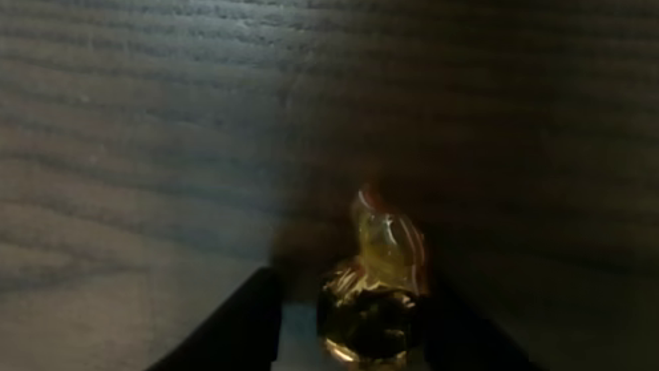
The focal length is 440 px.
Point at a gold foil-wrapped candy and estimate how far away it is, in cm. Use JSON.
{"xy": [375, 291], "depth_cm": 7.7}
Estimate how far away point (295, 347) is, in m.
0.06
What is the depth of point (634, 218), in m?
0.08
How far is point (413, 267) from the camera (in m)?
0.08
